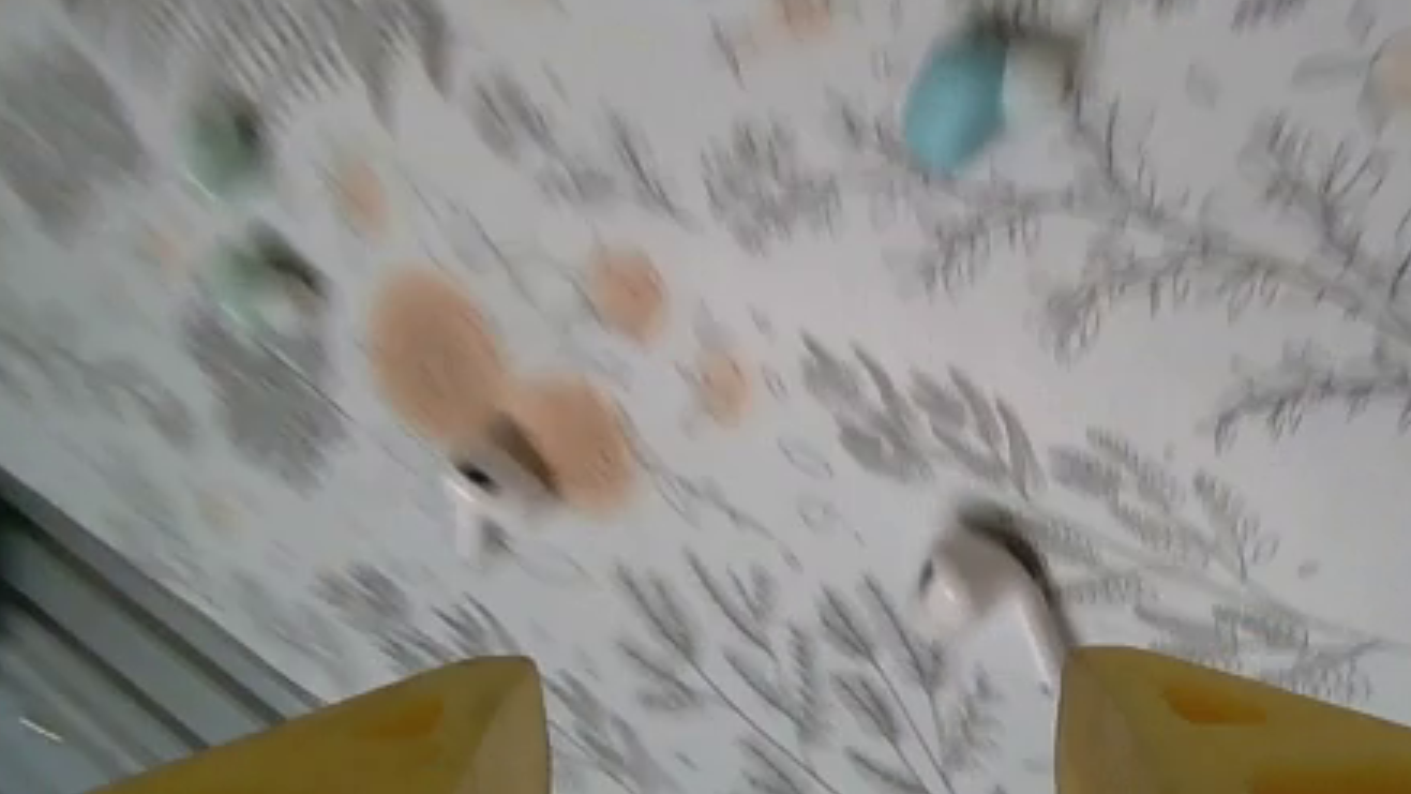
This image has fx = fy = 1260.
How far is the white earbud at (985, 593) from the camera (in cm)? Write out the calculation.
Real size ≈ 2.6 cm
Edges: (923, 566), (1061, 626)
Size in the image = √((1061 - 923)² + (626 - 566)²) = 150 px
Distance = focal length · real size / size in the image = 1260 · 2.6 / 150 = 21.8 cm
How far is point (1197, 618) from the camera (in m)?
0.207
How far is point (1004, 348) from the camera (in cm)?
21.4
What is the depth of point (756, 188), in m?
0.231
